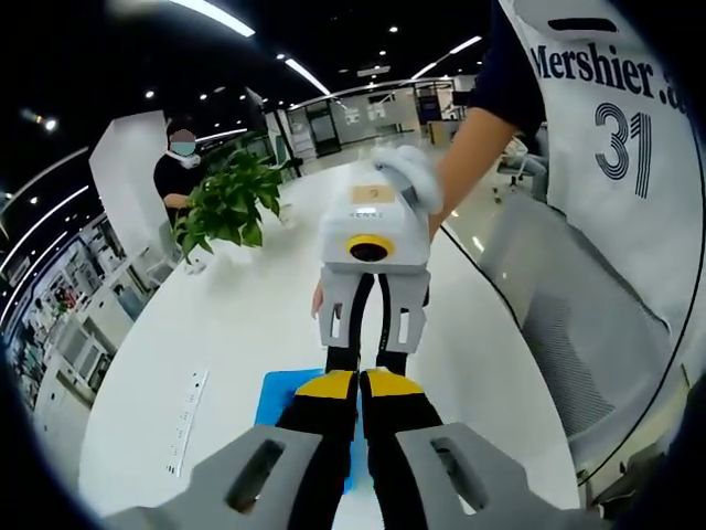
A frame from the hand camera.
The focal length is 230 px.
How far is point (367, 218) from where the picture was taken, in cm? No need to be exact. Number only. 12
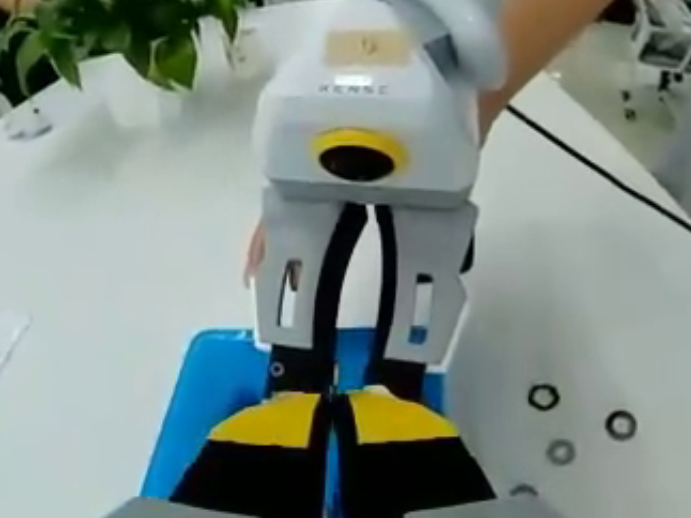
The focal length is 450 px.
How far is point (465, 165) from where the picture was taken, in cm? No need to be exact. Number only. 14
